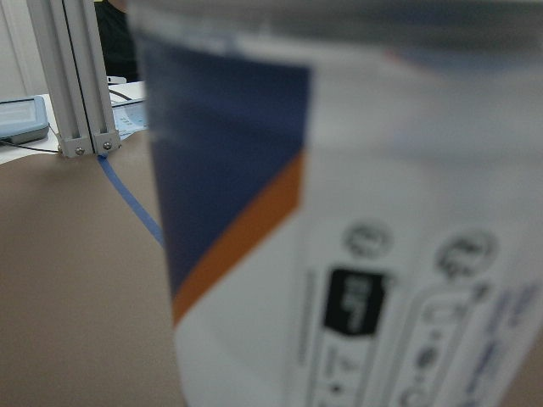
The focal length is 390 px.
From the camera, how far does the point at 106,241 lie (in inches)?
13.64

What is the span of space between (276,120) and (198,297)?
2.83 inches

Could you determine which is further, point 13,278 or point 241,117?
point 13,278

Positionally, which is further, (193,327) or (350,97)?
(193,327)

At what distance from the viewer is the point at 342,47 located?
11.4 centimetres

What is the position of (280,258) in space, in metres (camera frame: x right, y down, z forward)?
(0.003, 0.015, 0.111)

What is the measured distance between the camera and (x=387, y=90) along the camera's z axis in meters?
0.105

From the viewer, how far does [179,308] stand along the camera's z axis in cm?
15.6

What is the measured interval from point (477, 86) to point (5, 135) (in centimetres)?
85.2

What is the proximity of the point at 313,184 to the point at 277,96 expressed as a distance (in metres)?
0.029

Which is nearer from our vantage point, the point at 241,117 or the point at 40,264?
the point at 241,117

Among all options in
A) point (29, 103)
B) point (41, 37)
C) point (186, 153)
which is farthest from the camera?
point (29, 103)

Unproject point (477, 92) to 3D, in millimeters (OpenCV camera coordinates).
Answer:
(55, -30, 105)

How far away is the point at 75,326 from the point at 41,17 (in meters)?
0.323

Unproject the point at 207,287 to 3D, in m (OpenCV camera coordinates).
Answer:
(-0.022, 0.029, 0.138)

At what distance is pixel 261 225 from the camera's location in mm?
114

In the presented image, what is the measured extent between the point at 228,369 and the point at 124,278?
19.6cm

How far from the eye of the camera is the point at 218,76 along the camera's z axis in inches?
5.13

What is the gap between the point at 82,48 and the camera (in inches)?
17.02

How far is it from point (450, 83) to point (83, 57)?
0.440 meters

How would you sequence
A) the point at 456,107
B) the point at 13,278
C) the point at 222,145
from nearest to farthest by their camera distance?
the point at 456,107
the point at 222,145
the point at 13,278

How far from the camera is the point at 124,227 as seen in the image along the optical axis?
36.5 cm

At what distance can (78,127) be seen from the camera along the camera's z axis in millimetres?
466
